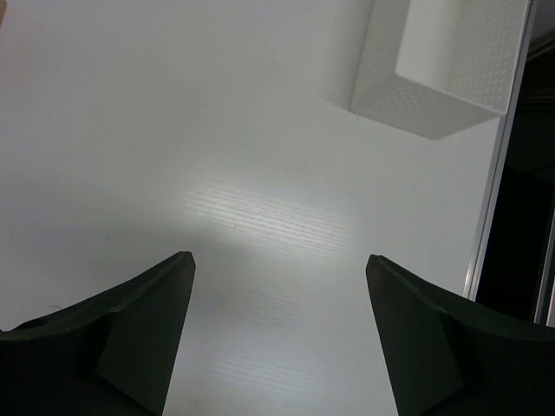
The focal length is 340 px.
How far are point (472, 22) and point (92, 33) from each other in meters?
0.421

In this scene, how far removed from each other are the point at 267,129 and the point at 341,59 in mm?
122

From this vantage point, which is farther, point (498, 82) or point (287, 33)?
point (287, 33)

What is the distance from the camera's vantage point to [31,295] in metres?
0.313

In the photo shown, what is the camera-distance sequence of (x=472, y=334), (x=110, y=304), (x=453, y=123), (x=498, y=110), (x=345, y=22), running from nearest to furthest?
(x=472, y=334), (x=110, y=304), (x=498, y=110), (x=453, y=123), (x=345, y=22)

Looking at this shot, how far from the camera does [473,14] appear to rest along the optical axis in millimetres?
404

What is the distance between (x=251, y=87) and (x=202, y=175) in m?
0.109

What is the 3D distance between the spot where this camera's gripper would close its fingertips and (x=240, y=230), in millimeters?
212

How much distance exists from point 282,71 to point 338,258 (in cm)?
21.5

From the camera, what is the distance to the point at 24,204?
315mm

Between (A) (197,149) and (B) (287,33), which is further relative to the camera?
(B) (287,33)

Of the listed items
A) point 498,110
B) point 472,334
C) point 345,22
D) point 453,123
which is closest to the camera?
point 472,334

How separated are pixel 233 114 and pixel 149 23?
0.124m

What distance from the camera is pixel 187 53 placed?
1.154 ft

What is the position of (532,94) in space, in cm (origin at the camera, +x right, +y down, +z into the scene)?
(34.9, -16.5, 47.4)

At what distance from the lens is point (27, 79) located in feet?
1.046

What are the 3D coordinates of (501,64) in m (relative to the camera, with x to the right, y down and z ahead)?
(0.219, -0.149, 0.339)

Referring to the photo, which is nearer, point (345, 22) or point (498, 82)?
point (498, 82)

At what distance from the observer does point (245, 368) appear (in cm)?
35.3

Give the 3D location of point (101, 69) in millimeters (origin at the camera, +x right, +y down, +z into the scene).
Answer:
(-180, -141, 333)

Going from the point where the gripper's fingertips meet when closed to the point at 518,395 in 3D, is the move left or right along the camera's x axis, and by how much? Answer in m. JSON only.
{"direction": "right", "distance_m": 0.042}

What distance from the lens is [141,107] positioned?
0.340m

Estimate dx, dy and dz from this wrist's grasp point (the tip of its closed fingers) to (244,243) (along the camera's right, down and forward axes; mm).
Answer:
(-38, 12, 209)

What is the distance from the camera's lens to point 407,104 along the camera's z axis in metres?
0.342

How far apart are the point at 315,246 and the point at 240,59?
8.55 inches

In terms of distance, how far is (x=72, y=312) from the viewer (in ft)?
0.273

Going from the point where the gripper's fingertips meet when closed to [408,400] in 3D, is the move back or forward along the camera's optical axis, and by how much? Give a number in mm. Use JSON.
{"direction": "back", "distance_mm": 48}
